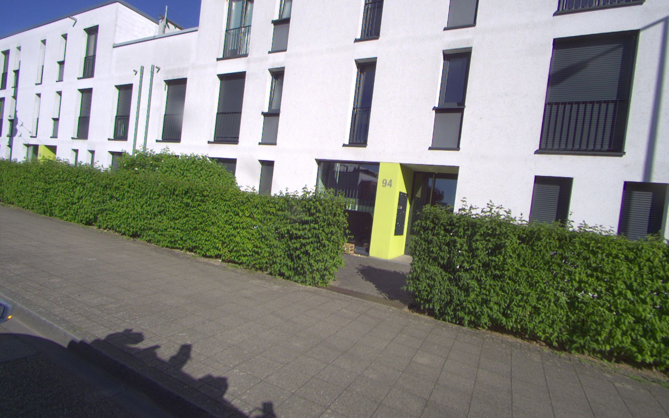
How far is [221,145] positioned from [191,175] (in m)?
3.43

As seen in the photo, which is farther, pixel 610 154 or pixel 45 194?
pixel 45 194

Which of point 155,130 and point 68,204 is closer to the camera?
point 68,204

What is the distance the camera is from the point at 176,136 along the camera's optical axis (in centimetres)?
1343

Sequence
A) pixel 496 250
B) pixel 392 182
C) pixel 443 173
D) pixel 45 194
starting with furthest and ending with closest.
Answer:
pixel 45 194, pixel 443 173, pixel 392 182, pixel 496 250

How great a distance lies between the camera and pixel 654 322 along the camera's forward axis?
372cm

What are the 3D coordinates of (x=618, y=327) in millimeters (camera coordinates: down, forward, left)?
(1207, 3931, -3227)

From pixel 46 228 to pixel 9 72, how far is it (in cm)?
1992

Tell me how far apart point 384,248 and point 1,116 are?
26.9 meters

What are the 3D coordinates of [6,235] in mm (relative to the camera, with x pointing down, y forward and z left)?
(339, 7150, 6853)

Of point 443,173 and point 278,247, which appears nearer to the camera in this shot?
point 278,247

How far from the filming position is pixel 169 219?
24.8ft

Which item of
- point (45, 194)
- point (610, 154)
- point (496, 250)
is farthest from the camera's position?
point (45, 194)

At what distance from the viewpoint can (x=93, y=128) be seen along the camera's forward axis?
52.7 feet

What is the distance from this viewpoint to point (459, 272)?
4.85 m

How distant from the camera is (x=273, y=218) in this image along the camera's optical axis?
615 centimetres

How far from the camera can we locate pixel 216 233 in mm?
6801

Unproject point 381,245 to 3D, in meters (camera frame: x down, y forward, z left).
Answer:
(0.67, 9.03, -1.18)

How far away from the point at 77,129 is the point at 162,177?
12746 millimetres

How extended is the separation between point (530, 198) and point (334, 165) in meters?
5.95

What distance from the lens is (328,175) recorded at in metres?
11.1

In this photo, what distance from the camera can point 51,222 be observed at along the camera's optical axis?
9.39 m

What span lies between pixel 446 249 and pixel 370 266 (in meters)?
3.28
